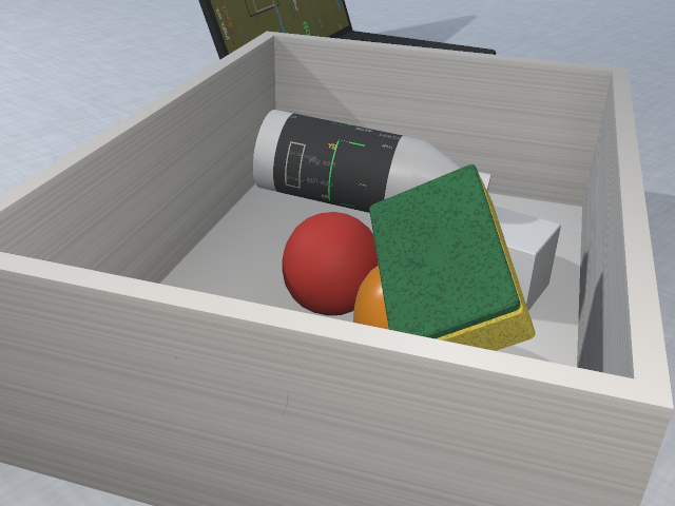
<question>Depth reading at the bottle at x=342, y=161?
[1] 765 mm
[2] 191 mm
[3] 304 mm
[4] 482 mm</question>
<answer>4</answer>
<question>Can you see whether the surface at x=650, y=65 or the sponge at x=448, y=265 is farther from the camera?
[1] the surface at x=650, y=65
[2] the sponge at x=448, y=265</question>
<answer>1</answer>
<question>Give the depth of the surface at x=147, y=402 relative to the camera.
[1] 306 mm
[2] 532 mm
[3] 176 mm</question>
<answer>1</answer>
<question>Which object lies further away from the lens, the surface at x=140, y=404 or the surface at x=595, y=52?
[1] the surface at x=595, y=52
[2] the surface at x=140, y=404</question>
<answer>1</answer>
<question>Of the surface at x=358, y=208 and the surface at x=447, y=404, which sits deeper in the scene?
[1] the surface at x=447, y=404
[2] the surface at x=358, y=208</question>
<answer>2</answer>
<question>distance camera the surface at x=228, y=473
[1] 102 mm
[2] 313 mm
[3] 179 mm</question>
<answer>2</answer>
